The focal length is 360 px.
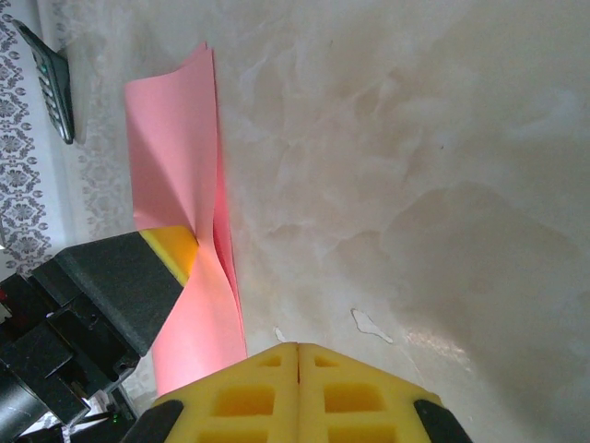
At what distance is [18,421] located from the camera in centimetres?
15.6

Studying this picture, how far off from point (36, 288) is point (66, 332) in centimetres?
2.8

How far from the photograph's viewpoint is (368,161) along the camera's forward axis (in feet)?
0.35

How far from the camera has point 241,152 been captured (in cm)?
16.0

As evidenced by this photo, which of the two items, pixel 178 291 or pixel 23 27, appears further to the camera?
pixel 23 27

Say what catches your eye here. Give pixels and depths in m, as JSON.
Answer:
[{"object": "bench", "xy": [415, 138], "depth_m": 0.093}]

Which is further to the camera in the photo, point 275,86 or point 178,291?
point 178,291

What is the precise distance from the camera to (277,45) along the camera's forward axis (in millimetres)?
130

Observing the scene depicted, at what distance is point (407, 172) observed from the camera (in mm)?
96

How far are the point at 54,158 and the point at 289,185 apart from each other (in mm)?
697

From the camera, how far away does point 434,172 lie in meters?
0.09

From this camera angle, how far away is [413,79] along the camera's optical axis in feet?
0.30

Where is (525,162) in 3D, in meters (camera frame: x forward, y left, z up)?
(0.074, -0.048, 0.013)

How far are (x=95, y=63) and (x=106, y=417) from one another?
417 millimetres

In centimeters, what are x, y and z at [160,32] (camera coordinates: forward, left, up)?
(21.1, 7.9, 11.3)

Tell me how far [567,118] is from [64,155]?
2.332 ft

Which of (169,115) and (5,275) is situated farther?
(5,275)

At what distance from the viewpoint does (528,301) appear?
3.05 inches
